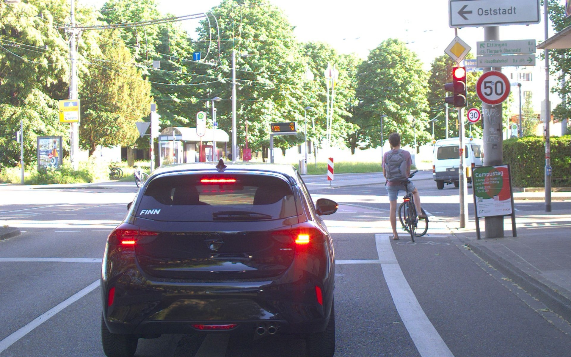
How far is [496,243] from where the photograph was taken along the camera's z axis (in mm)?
16404

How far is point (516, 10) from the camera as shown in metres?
17.3

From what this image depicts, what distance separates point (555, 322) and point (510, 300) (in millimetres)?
1382

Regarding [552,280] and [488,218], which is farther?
[488,218]

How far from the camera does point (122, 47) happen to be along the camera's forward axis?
63.8m

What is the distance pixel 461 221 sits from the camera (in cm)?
2290

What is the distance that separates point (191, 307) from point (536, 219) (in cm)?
1734

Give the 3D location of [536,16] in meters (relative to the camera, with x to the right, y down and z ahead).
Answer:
(4.29, -2.67, 17.28)

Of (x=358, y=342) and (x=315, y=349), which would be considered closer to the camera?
(x=315, y=349)

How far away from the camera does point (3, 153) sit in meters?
61.3

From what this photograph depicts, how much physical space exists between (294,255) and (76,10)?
55.3 meters

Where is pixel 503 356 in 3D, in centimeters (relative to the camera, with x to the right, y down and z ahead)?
(168, 137, 778)

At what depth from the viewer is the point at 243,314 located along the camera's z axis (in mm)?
6886

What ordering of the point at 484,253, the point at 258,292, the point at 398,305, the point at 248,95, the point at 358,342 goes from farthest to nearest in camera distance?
the point at 248,95 > the point at 484,253 > the point at 398,305 > the point at 358,342 > the point at 258,292

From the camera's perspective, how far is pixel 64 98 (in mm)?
61473

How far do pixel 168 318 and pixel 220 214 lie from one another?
785mm

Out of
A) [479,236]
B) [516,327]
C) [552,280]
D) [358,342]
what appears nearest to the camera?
[358,342]

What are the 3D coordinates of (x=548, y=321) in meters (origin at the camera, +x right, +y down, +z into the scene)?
(2.43, 1.34, 9.35)

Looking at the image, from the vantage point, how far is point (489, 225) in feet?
70.8

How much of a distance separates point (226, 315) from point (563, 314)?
413cm

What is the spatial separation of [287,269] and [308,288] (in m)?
0.20

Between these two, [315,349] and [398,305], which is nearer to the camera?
[315,349]

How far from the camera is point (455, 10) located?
17069 millimetres
